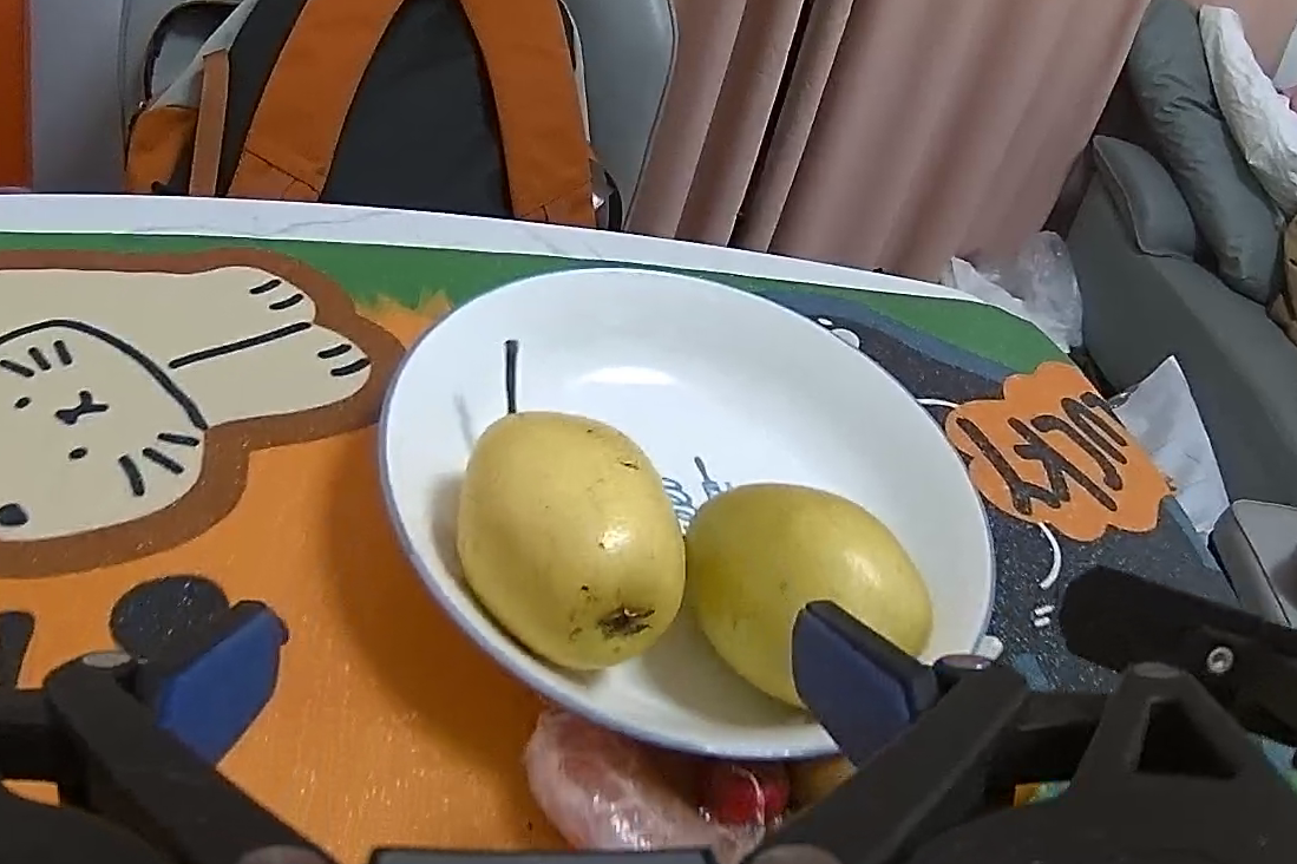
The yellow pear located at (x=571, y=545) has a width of 0.058 metres.
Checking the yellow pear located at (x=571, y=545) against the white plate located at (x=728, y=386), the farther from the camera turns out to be the white plate.
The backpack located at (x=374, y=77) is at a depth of 0.597 metres.
